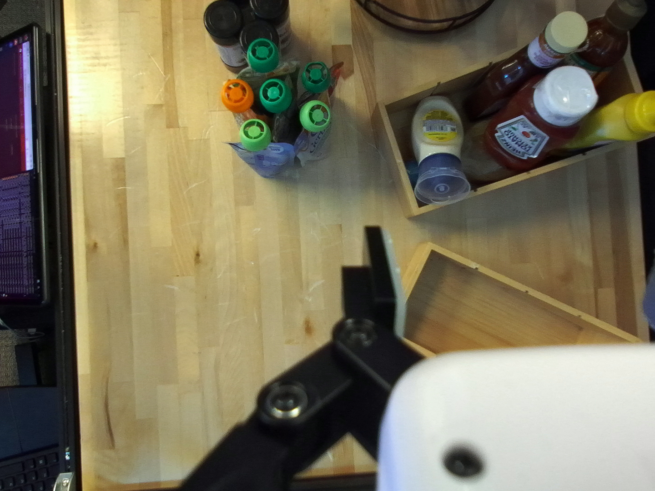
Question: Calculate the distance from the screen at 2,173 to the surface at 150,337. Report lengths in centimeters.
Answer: 30.0 centimeters

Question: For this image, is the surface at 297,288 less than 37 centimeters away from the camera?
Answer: no

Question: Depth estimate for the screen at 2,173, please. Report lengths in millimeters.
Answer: Estimated at 647 millimeters.

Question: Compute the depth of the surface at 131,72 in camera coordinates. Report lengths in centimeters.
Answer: I'd say 63.3 centimeters.

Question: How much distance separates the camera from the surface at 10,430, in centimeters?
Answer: It's about 81.8 centimeters away.

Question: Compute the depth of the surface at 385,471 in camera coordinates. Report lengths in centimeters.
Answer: I'd say 6.9 centimeters.

